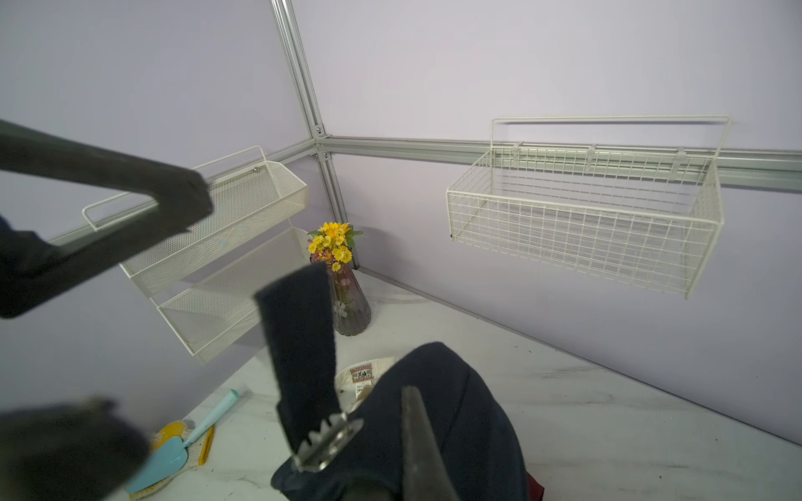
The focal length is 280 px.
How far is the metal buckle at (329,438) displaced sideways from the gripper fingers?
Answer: left 0.7 inches
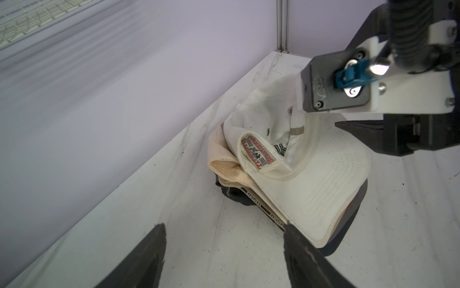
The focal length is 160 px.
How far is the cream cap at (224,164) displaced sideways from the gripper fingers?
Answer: left 0.1 inches
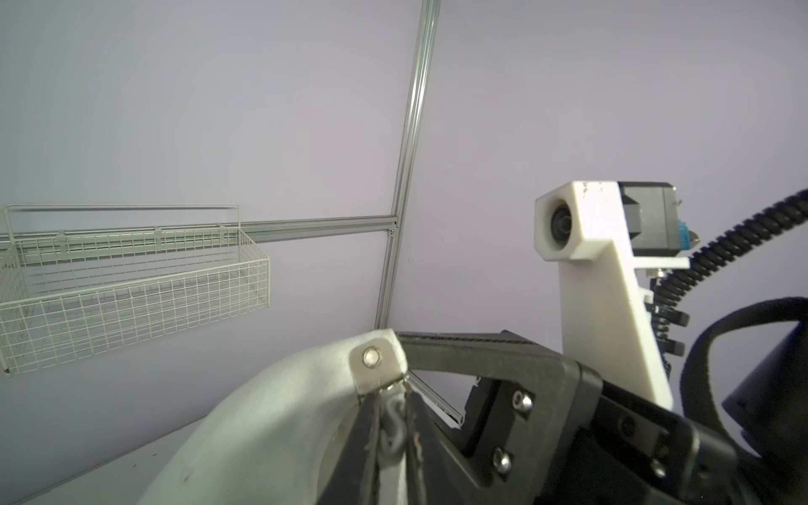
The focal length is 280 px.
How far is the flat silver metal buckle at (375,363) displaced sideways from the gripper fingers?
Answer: left 0.3 inches
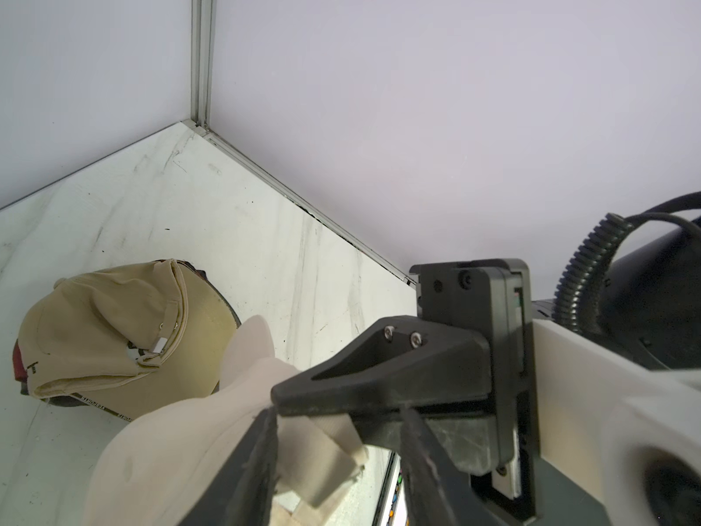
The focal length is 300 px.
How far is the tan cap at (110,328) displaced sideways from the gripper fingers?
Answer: left 12.0 inches
